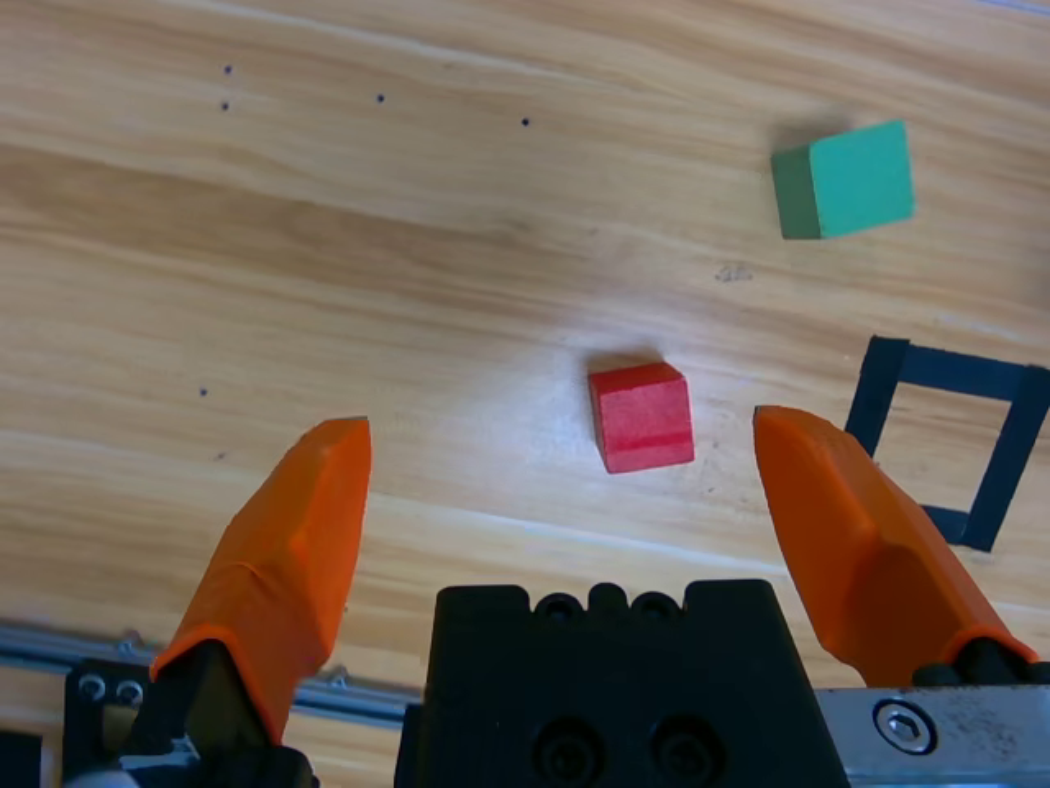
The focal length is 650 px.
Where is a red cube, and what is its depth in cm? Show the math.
Location: (640, 416)
Edge pixels: (593, 424), (691, 409)
Size in the image = √((691 − 593)² + (424 − 409)²) = 99 px
Real size ≈ 4.4 cm
Distance = focal length × real size ÷ size in the image = 650 × 4.4 ÷ 99 = 28.9 cm
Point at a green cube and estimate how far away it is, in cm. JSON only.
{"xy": [845, 179], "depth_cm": 26.5}
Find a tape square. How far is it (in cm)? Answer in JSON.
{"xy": [952, 440], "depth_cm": 33.5}
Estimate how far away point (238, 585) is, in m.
0.094
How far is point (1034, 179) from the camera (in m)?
0.304
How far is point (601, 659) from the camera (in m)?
0.066
